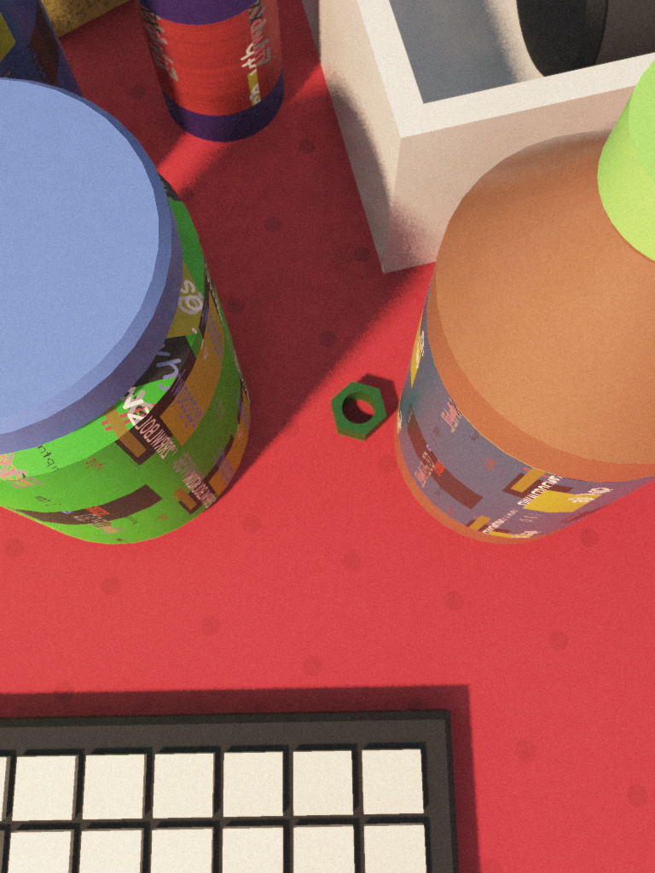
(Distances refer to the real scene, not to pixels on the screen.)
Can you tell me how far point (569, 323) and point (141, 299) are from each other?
0.075m

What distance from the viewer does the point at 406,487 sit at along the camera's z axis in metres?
0.254

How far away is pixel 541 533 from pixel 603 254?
0.122 m

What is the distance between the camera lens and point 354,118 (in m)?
0.257

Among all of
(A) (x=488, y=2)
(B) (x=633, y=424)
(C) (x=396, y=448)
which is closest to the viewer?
(B) (x=633, y=424)

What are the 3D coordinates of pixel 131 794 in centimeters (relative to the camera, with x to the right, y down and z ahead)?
(-5.3, 9.8, 21.5)

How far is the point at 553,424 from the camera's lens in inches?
5.56

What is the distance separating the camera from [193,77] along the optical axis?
25.6 centimetres

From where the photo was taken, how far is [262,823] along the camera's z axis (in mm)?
216

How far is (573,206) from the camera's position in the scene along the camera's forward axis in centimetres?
12.6

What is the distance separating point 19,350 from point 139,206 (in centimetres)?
3.5

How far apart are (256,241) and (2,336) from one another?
15.0 centimetres

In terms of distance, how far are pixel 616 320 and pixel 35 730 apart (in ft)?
0.622

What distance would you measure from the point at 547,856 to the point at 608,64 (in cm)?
21.8

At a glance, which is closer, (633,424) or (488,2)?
(633,424)

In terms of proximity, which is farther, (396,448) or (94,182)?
(396,448)

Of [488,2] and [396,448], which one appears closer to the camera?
[396,448]

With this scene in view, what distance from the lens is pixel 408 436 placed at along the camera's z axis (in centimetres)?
22.0

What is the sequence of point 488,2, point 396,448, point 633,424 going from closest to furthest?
point 633,424 → point 396,448 → point 488,2

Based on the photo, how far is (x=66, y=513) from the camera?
0.628 ft

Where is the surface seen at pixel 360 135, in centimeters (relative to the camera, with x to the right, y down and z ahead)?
(1.1, -9.7, 25.4)

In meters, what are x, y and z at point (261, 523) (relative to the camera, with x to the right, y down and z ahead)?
(-0.021, 0.028, 0.251)

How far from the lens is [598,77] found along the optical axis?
20.6 centimetres
